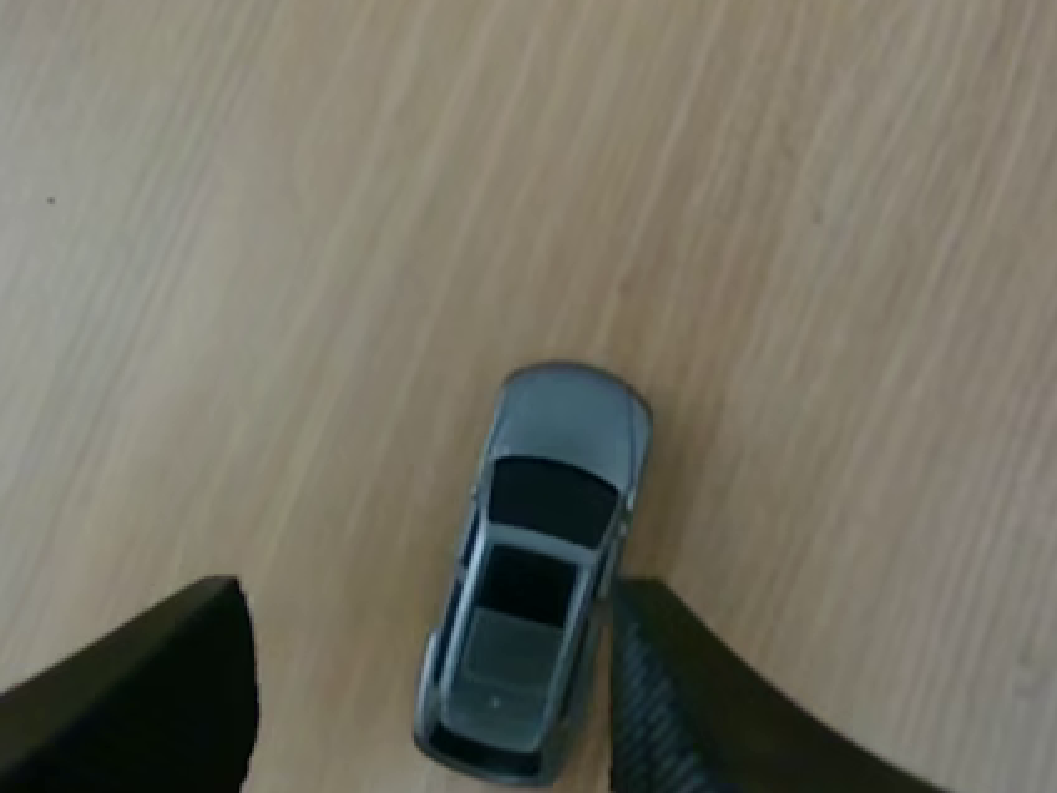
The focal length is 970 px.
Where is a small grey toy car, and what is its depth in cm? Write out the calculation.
Pixel: (534, 569)
Edges: (481, 775), (583, 367)
Size in pixels = √((583 − 481)² + (775 − 367)²) = 421 px
Actual size ≈ 6.5 cm
Distance from the camera = focal length × actual size / size in pixels = 970 × 6.5 / 421 = 15.0 cm
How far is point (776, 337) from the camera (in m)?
0.17
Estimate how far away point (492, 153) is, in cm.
18.0
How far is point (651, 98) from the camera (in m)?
0.18
